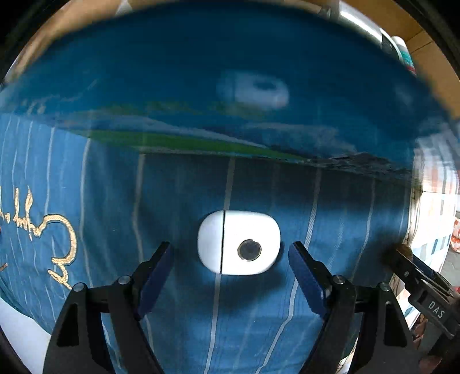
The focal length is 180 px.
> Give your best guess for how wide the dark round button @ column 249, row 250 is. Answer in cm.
1.5
